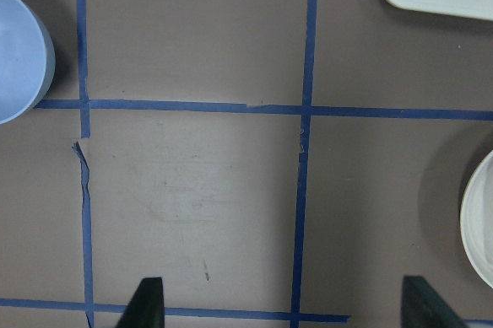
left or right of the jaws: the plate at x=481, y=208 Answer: Right, that's it.
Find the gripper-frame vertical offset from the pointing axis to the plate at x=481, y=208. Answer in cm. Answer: Move 3.8 cm down.
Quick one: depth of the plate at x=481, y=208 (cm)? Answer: That's 42.4 cm.
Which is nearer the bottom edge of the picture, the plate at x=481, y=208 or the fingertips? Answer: The fingertips are closer to the bottom edge than the plate at x=481, y=208.
